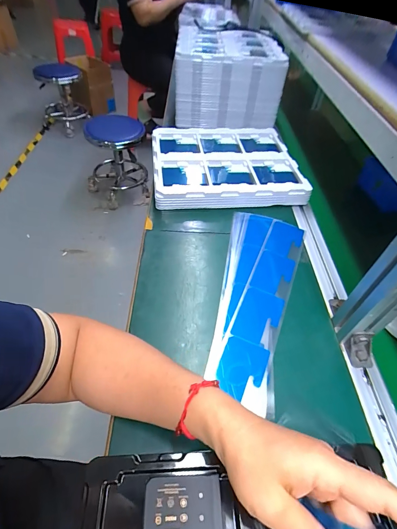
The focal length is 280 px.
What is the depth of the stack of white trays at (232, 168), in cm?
65.8
